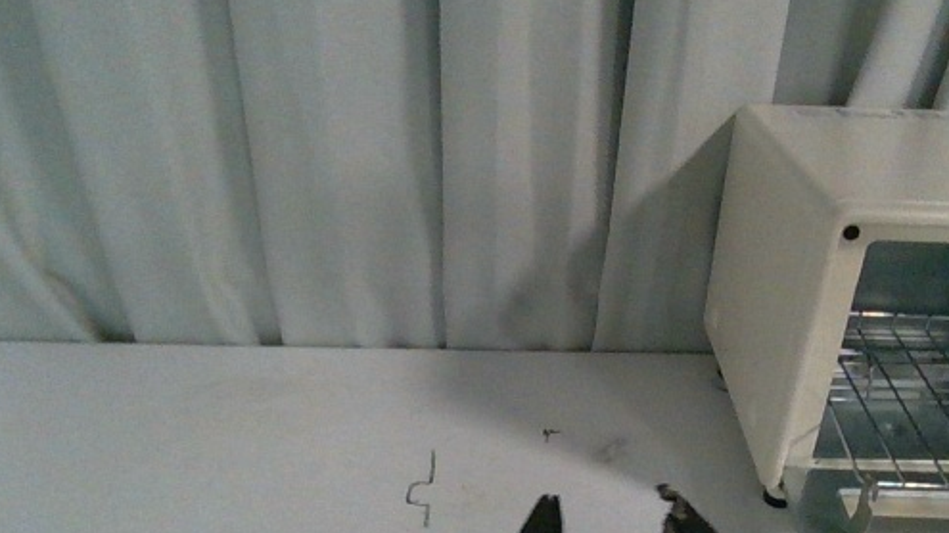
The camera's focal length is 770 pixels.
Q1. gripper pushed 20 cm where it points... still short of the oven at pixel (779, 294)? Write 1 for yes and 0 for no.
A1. 1

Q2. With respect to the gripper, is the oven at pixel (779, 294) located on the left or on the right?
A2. Right

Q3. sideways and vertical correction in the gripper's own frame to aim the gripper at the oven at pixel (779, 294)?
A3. 12.8 cm right; 11.7 cm down

